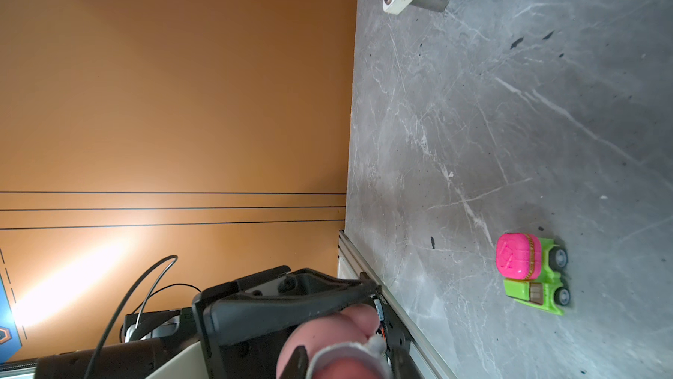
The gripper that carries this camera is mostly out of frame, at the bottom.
> how much left or right till im lined up with the green car at x=530, y=258
(in inches)
Right 4.7 inches
> would 5 inches of forward travel leave the gripper short of the green car at x=530, y=258
Yes or no?
No
